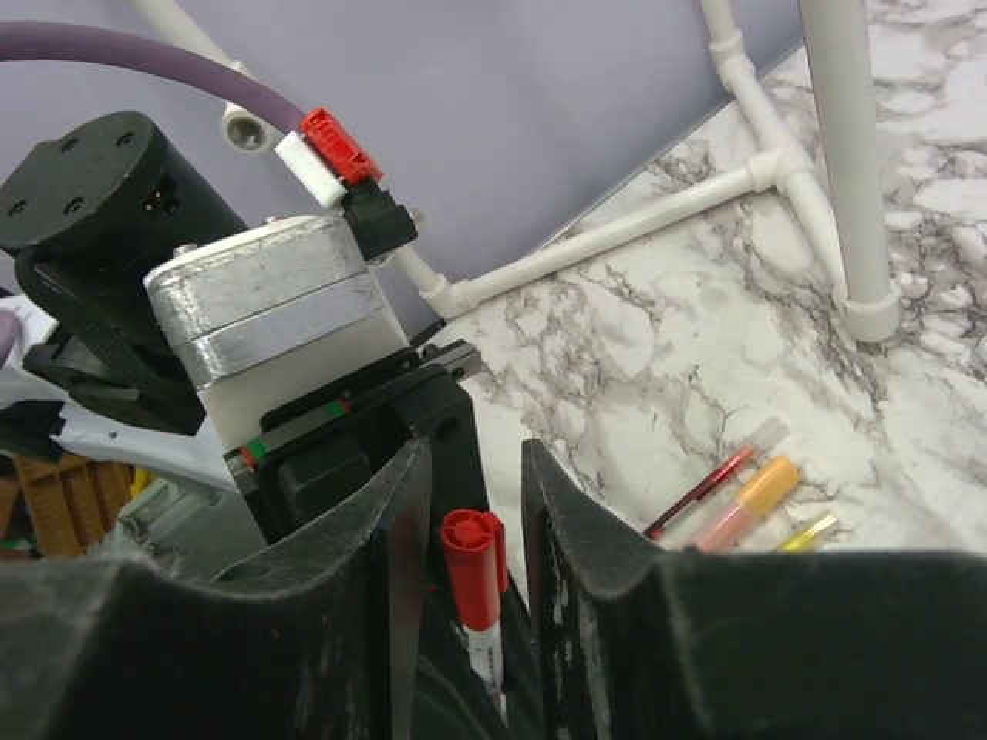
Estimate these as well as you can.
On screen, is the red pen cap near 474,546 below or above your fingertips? below
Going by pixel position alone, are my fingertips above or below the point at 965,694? above
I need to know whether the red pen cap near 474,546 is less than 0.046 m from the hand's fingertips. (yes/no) yes
